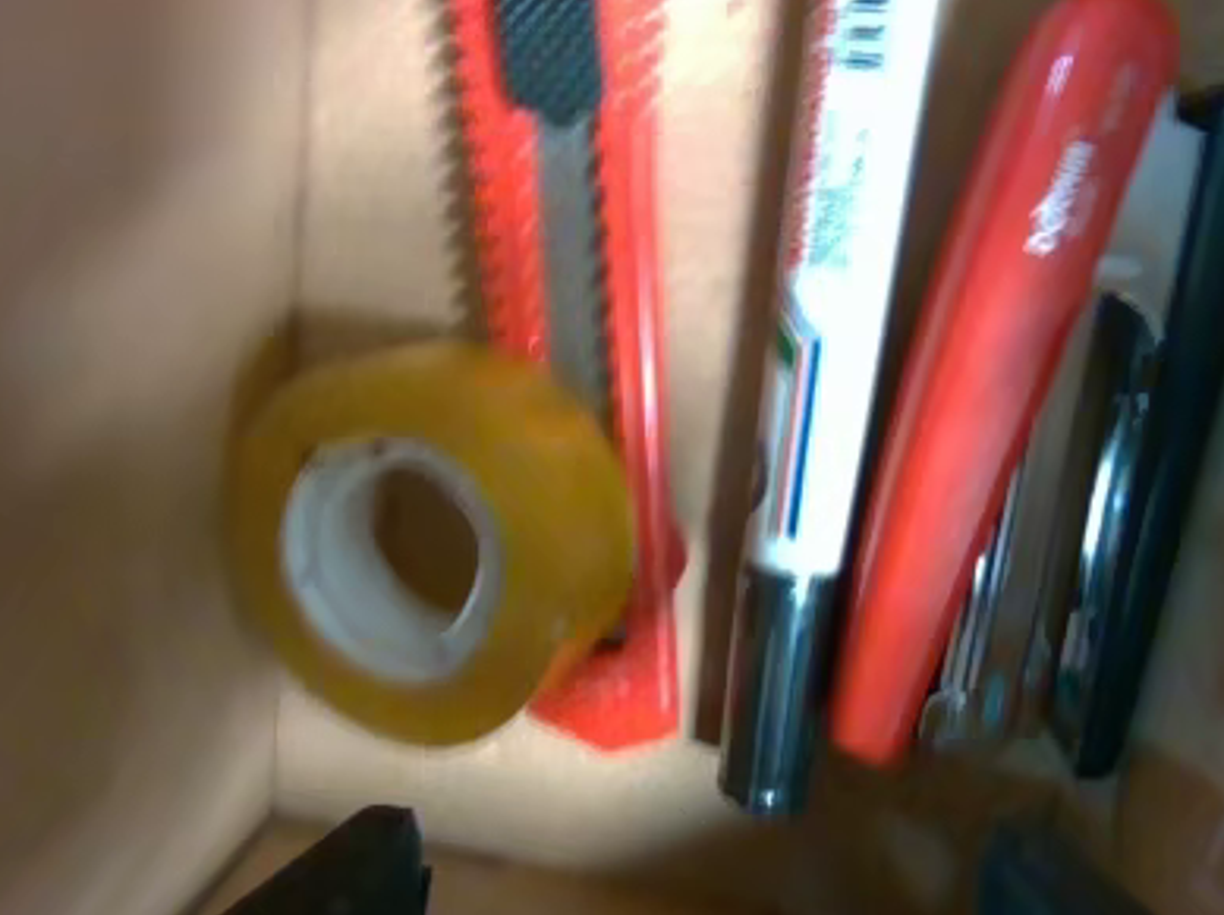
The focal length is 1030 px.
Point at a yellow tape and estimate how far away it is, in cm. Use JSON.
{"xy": [420, 416], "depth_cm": 13.4}
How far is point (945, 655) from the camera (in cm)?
14.7
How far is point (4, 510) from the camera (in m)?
0.10
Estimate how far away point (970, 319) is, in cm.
12.9
